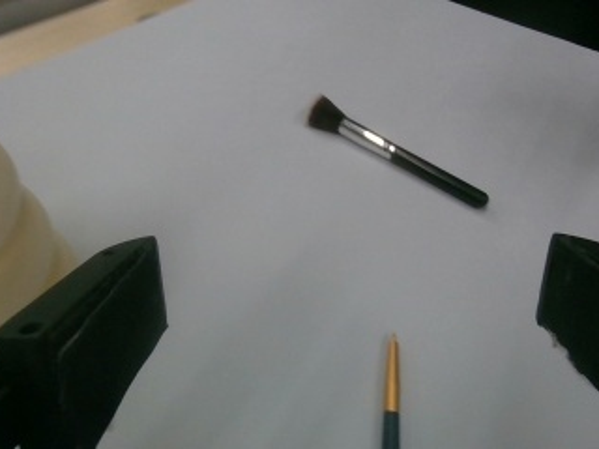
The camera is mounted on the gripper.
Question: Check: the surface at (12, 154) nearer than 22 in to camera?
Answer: yes

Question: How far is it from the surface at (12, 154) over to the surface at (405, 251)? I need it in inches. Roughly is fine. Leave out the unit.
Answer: 11

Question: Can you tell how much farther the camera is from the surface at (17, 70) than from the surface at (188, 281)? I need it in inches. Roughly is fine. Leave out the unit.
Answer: 5

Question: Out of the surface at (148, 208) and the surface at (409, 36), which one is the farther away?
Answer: surface at (409, 36)

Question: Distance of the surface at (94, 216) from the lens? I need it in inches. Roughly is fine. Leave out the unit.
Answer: 10

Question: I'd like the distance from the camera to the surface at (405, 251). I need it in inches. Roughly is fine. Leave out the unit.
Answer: 10

